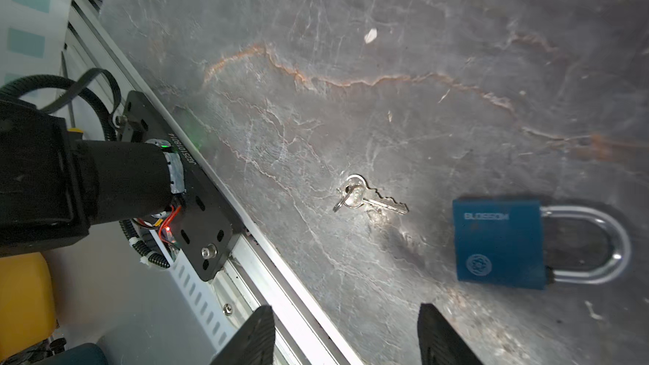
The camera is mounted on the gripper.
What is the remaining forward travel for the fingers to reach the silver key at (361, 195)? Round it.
0.07m.
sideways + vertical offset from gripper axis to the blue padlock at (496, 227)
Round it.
0.07m right / 0.02m up.
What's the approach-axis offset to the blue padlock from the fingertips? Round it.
0.03m.
